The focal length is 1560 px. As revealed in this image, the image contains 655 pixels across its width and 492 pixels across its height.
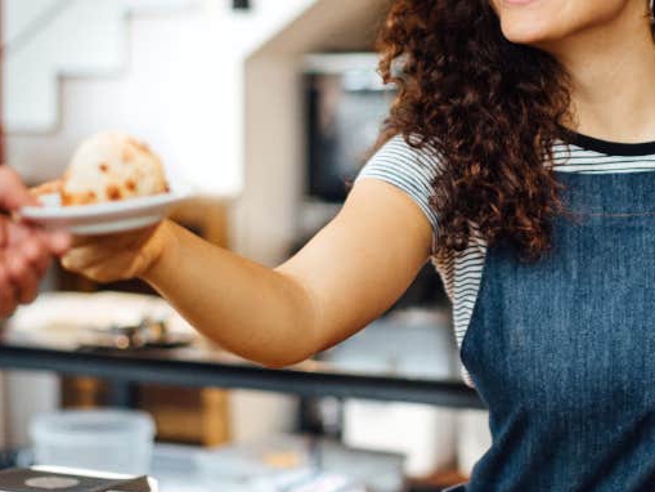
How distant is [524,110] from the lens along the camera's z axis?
1917mm

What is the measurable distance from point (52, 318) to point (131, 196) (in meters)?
3.20

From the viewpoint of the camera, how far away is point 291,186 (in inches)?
242

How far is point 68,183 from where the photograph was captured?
132 centimetres

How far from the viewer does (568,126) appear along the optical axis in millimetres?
1933

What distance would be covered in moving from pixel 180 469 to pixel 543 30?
1.90 metres

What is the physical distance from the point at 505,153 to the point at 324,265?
10.8 inches

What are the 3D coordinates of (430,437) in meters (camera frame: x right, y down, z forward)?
(0.35, 0.65, 5.33)

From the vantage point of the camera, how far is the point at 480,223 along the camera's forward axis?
5.99ft

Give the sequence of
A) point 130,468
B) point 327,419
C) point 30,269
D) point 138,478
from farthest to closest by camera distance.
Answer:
point 327,419, point 130,468, point 138,478, point 30,269

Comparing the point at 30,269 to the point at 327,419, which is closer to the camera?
the point at 30,269

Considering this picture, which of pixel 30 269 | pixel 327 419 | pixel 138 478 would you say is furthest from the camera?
pixel 327 419

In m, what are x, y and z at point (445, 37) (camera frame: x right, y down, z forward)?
(0.15, -0.27, 2.03)

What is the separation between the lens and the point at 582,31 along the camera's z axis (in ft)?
6.35

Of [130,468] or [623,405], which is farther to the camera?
[130,468]

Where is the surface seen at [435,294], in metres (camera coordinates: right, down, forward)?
(0.41, 0.18, 5.90)

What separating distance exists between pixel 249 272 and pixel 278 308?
6cm

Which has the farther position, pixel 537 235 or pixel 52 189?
pixel 537 235

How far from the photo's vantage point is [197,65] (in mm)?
5843

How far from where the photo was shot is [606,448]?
5.90 ft

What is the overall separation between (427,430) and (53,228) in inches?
164

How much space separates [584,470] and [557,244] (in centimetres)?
27

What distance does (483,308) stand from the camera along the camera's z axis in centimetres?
188
